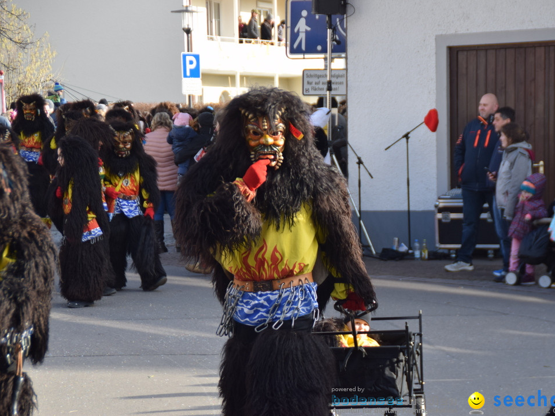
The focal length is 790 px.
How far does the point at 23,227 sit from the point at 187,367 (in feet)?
9.38

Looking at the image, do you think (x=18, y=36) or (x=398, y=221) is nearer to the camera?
(x=398, y=221)

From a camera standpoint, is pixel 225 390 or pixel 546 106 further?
pixel 546 106

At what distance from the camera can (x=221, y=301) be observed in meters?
3.94

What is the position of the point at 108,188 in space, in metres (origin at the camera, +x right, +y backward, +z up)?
(-1.78, -8.35, 0.21)

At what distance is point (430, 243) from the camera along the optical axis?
1048 centimetres

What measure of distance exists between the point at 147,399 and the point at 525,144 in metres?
5.11

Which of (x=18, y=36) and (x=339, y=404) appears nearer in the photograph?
(x=339, y=404)

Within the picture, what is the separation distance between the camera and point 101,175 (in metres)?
8.17

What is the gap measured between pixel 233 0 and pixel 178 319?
1211 inches

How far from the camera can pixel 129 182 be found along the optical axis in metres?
8.39

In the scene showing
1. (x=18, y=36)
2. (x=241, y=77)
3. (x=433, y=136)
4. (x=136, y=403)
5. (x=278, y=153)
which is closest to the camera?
(x=278, y=153)

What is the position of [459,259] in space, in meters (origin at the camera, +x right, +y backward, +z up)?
(2.18, -9.43, -0.62)

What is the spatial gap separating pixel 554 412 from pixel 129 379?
300 centimetres

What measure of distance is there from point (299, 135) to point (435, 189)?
702 cm

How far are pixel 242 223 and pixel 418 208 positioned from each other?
734cm

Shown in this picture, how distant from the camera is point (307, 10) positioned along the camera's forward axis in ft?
37.4

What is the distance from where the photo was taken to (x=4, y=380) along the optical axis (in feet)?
10.7

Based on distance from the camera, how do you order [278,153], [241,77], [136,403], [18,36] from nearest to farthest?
1. [278,153]
2. [136,403]
3. [18,36]
4. [241,77]

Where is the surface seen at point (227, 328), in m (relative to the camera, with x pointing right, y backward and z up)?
(-0.23, -3.70, -0.56)

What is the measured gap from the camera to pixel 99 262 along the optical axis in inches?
314

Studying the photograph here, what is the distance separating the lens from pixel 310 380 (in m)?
3.33

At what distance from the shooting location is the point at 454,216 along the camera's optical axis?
9.95m
